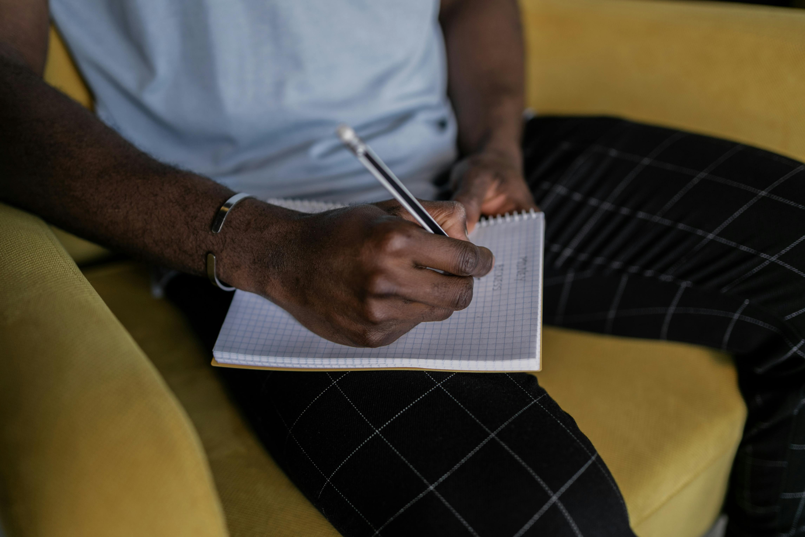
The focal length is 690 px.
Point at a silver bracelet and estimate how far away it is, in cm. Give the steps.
Position in the image: (217, 229)
Opposite edges: (212, 283), (235, 194)
Span in the image = sqrt((235 - 212)^2 + (283 - 194)^2) = 92 px
Actual span ≈ 5.8 cm
Depth = focal length * actual span / span in the image = 690 * 5.8 / 92 = 43.5 cm
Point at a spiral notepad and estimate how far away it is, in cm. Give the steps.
Position in the image: (426, 344)
Opposite edges: (213, 352), (539, 296)
Span in the image = sqrt((539 - 213)^2 + (352 - 296)^2) = 331 px
Actual span ≈ 20.2 cm
Depth = focal length * actual span / span in the image = 690 * 20.2 / 331 = 42.1 cm
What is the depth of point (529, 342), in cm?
39.0
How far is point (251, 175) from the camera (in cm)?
55.4
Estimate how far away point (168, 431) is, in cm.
31.8
